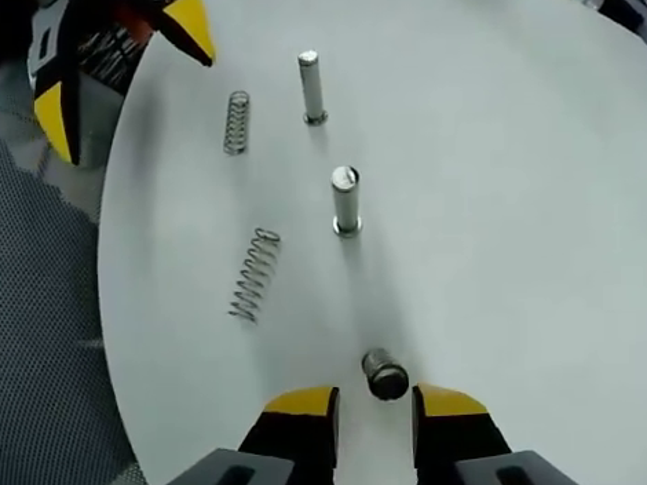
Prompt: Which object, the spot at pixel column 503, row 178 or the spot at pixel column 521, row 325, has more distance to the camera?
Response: The spot at pixel column 503, row 178, by depth.

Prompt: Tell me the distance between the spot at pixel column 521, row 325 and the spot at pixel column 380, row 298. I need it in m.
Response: My estimate is 0.09 metres.

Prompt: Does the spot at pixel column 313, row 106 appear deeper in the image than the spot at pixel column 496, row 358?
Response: Yes.

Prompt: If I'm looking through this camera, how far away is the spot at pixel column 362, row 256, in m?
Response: About 0.17 metres.

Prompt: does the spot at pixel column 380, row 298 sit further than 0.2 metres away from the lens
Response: No.

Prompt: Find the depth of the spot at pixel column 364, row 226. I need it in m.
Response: That's 0.17 metres.

